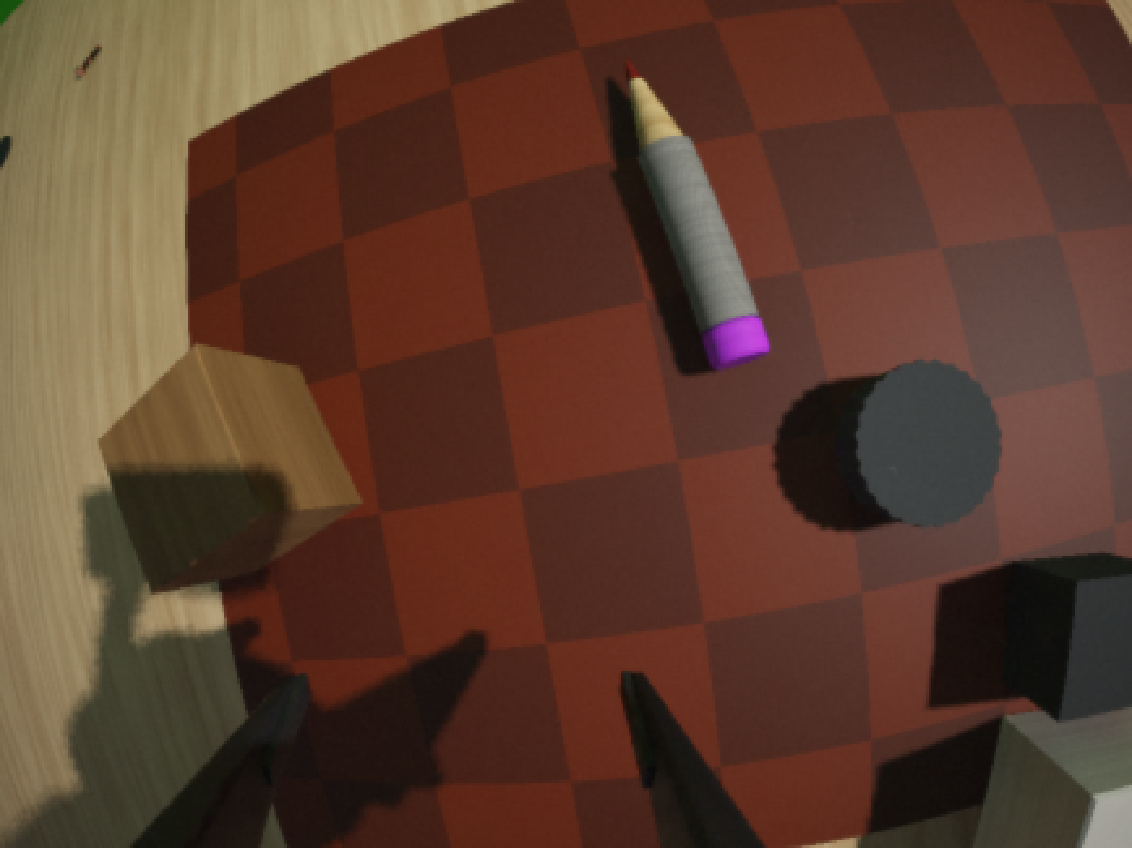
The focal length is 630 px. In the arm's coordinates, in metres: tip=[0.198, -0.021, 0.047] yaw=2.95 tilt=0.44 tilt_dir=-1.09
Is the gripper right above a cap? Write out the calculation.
Cap: pixel (919, 444)
Spot straight below the gripper: (542, 610)
Offset right in the image ≈ 0.098 m
Offset up in the image ≈ 0.043 m
Image right, in the arm's axes = (cos(yaw), sin(yaw)) = (cos(2.95), sin(2.95)) = (-0.982, 0.190)
Image up, in the arm's axes = (-sin(yaw), cos(yaw)) = (-0.190, -0.982)
Move = offset right · image right + offset up · image up = 0.098 · (-0.982, 0.190) + 0.043 · (-0.190, -0.982) = (-0.104, -0.024) m
Target = tip + move = (0.198, -0.021) + (-0.104, -0.024) = (0.094, -0.045) m
Distance to move = √((-0.104)² + (-0.024)²) = 0.107 m
Lined up (within 0.02 m)? 0.107 ≥ 0.02, so no
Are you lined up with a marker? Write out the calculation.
Marker: pixel (697, 233)
Spot straight below the gripper: (542, 610)
Offset right in the image ≈ 0.046 m
Offset up in the image ≈ 0.099 m
Image right, in the arm's axes = (cos(yaw), sin(yaw)) = (cos(2.95), sin(2.95)) = (-0.982, 0.190)
Image up, in the arm's axes = (-sin(yaw), cos(yaw)) = (-0.190, -0.982)
Move = offset right · image right + offset up · image up = 0.046 · (-0.982, 0.190) + 0.099 · (-0.190, -0.982) = (-0.064, -0.088) m
Target = tip + move = (0.198, -0.021) + (-0.064, -0.088) = (0.134, -0.109) m
Distance to move = √((-0.064)² + (-0.088)²) = 0.109 m
Lined up (within 0.02 m)? 0.109 ≥ 0.02, so no
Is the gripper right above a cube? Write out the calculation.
Cube: pixel (223, 468)
Spot straight below the gripper: (542, 610)
Offset right in the image ≈ -0.069 m
Offset up in the image ≈ 0.043 m
Image right, in the arm's axes = (cos(yaw), sin(yaw)) = (cos(2.95), sin(2.95)) = (-0.982, 0.190)
Image up, in the arm's axes = (-sin(yaw), cos(yaw)) = (-0.190, -0.982)
Move = offset right · image right + offset up · image up = -0.069 · (-0.982, 0.190) + 0.043 · (-0.190, -0.982) = (0.060, -0.055) m
Target = tip + move = (0.198, -0.021) + (0.060, -0.055) = (0.258, -0.076) m
Distance to move = √(0.060² + (-0.055)²) = 0.081 m
Lined up (within 0.02 m)? 0.081 ≥ 0.02, so no
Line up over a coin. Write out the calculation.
Coin: pixel (1, 152)
Spot straight below the gripper: (542, 610)
Offset right in the image ≈ -0.337 m
Offset up in the image ≈ 0.242 m
Image right, in the arm's axes = (cos(yaw), sin(yaw)) = (cos(2.95), sin(2.95)) = (-0.982, 0.190)
Image up, in the arm's axes = (-sin(yaw), cos(yaw)) = (-0.190, -0.982)
Move = offset right · image right + offset up · image up = -0.337 · (-0.982, 0.190) + 0.242 · (-0.190, -0.982) = (0.285, -0.302) m
Target = tip + move = (0.198, -0.021) + (0.285, -0.302) = (0.483, -0.323) m
Distance to move = √(0.285² + (-0.302)²) = 0.415 m
Lined up already (within 0.02 m)? 0.415 ≥ 0.02, so no
